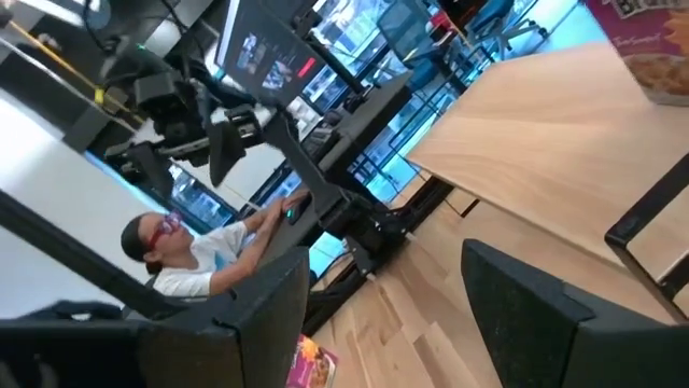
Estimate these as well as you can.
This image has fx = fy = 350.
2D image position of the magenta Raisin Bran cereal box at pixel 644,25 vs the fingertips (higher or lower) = higher
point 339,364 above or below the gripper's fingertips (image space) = below
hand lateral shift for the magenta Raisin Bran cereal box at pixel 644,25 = 150 millimeters right
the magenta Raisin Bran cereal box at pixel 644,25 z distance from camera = 189 millimeters
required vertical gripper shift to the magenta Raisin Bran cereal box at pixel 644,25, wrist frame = 76 millimeters up
